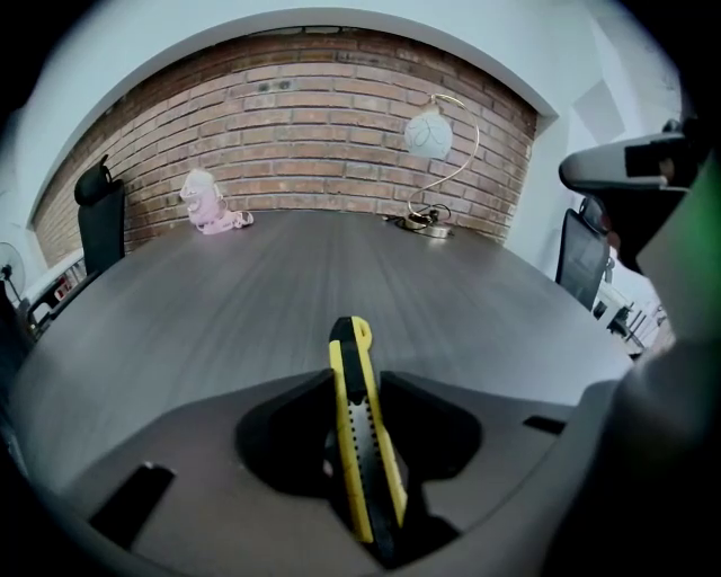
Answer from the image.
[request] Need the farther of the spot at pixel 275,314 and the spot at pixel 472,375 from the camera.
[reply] The spot at pixel 275,314
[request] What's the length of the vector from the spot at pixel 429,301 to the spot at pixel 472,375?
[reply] 9.8 cm
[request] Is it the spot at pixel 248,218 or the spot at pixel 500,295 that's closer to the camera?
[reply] The spot at pixel 500,295
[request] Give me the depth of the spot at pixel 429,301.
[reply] 19.5 cm
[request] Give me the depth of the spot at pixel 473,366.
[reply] 12.3 cm
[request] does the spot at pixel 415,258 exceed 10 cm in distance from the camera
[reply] Yes
